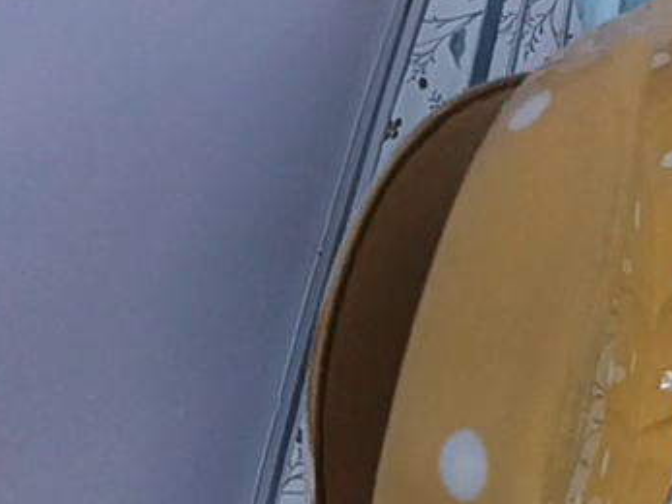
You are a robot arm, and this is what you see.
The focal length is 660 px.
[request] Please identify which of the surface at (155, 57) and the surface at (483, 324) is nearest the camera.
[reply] surface at (483, 324)
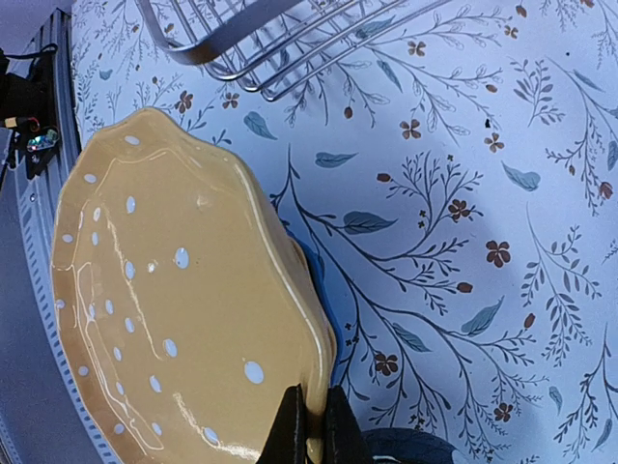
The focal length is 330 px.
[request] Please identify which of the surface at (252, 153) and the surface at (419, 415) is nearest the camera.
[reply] surface at (419, 415)
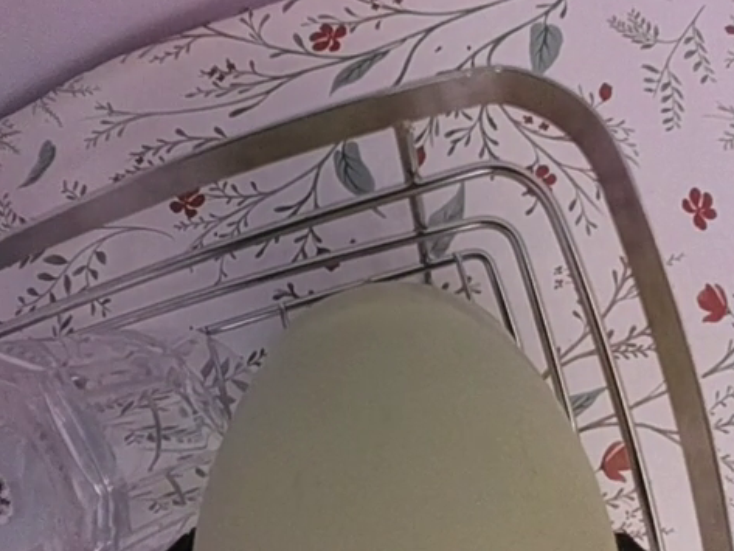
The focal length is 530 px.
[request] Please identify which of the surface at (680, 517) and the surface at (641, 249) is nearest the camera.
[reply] surface at (641, 249)
